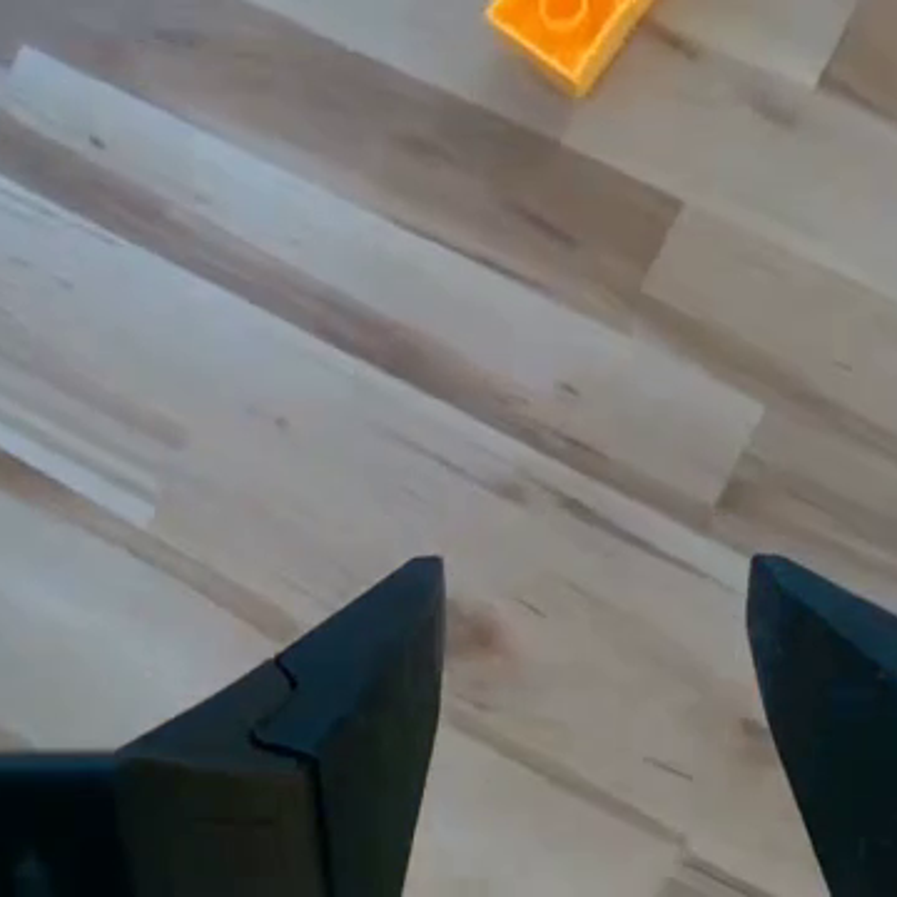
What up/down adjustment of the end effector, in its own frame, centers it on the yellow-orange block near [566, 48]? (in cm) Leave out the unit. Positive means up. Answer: 8.2
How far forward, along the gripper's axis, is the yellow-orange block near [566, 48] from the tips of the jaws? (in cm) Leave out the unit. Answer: 15.5
